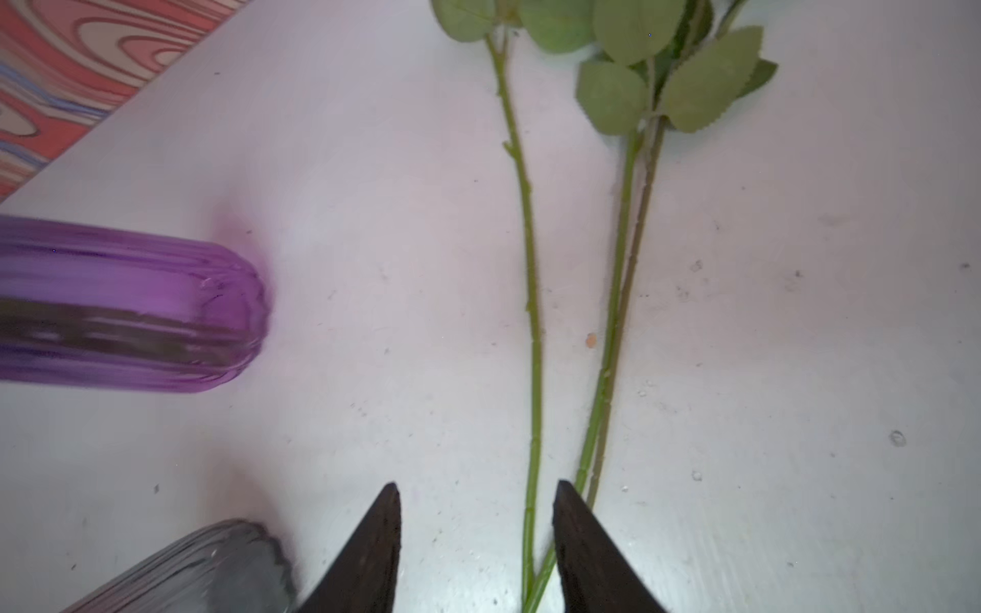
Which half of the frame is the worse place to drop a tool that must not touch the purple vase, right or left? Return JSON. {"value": "left"}
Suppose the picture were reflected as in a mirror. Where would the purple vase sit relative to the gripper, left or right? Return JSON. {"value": "right"}
